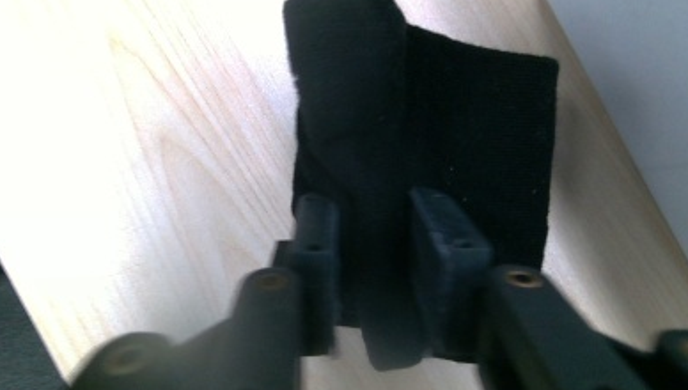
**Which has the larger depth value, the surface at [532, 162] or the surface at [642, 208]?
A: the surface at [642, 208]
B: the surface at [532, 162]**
A

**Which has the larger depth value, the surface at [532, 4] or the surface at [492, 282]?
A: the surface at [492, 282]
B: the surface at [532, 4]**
B

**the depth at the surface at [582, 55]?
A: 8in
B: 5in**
B

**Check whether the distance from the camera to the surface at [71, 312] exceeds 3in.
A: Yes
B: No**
A

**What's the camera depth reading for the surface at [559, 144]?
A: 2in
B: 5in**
B

